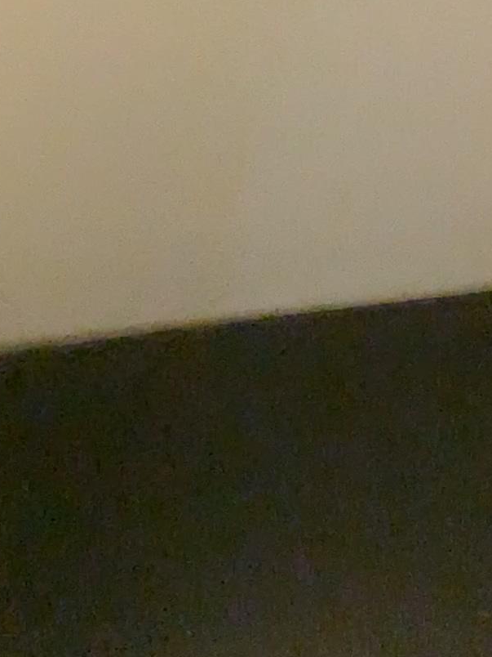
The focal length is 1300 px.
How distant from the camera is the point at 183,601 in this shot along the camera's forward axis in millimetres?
1417

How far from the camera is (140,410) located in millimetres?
1561

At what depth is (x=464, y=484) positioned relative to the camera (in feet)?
5.19

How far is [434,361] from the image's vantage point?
5.57 feet

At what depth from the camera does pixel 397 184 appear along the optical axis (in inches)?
61.1

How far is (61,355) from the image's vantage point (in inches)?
62.3

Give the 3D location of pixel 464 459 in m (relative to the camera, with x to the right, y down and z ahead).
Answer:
(0.27, 0.16, 1.61)

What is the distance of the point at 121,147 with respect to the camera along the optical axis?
4.50ft

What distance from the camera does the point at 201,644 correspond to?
1.39m

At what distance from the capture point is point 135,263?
153 centimetres
